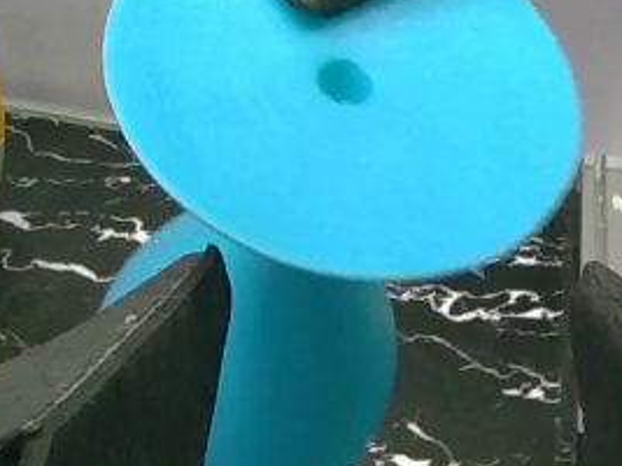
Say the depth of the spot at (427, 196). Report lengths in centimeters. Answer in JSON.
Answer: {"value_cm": 13.0}
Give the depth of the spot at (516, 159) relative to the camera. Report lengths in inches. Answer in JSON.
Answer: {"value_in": 5.3}
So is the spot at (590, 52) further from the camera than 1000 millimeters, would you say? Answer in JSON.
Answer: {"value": false}
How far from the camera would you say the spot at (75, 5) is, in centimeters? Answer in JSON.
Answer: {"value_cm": 73.4}
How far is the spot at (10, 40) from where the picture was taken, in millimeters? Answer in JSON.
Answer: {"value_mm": 778}
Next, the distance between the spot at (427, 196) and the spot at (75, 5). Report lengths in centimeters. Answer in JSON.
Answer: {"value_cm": 66.1}
